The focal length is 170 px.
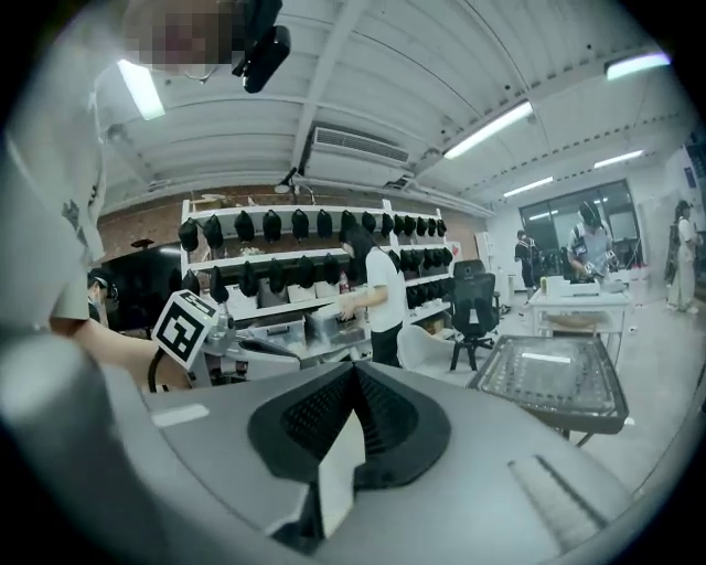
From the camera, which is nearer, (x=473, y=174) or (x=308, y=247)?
(x=308, y=247)

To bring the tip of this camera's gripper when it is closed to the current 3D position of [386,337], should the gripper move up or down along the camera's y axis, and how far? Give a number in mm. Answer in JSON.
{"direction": "down", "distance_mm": 335}

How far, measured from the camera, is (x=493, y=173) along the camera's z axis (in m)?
2.43

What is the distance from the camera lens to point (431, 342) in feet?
3.40

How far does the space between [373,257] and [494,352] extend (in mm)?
902

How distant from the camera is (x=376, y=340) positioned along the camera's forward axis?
1102mm

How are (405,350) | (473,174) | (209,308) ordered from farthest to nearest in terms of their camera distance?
(473,174) > (405,350) > (209,308)

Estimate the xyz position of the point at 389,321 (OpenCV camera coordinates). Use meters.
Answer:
(0.229, 0.277, 1.061)

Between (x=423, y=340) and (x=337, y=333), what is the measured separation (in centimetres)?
75.3

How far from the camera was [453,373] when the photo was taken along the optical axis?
910 millimetres

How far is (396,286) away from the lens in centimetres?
108.5

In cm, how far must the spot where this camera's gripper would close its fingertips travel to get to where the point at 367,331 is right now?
154.4

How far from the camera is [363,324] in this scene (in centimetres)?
157.2

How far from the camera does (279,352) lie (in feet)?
0.71

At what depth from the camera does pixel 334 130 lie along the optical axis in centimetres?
136.6

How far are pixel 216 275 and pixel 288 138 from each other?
1740 mm

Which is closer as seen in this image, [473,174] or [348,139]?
[348,139]

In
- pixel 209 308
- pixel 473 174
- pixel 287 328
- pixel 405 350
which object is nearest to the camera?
pixel 209 308

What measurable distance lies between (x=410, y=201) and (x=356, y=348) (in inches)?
108.85

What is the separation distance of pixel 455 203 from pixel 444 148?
1.60 meters

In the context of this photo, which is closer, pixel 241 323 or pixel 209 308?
pixel 209 308

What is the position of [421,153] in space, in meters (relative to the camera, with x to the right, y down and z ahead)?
(1.032, -1.941, 2.105)

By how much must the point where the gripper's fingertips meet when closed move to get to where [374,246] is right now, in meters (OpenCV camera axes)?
(0.137, -0.275, 0.992)

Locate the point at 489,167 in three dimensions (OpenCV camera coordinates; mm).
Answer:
(2500, -2097, 2235)

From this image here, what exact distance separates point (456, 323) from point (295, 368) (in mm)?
1988

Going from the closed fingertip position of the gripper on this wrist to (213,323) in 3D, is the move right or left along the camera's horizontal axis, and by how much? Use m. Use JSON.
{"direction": "left", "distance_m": 0.162}

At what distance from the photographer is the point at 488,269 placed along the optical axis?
3.57 meters
